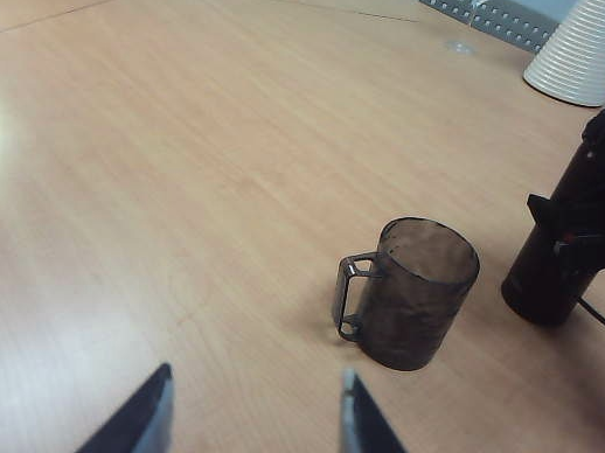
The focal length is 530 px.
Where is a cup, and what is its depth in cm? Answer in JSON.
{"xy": [426, 304], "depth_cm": 37.7}
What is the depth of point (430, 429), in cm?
38.1
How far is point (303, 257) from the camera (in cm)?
50.6
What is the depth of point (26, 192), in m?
0.502
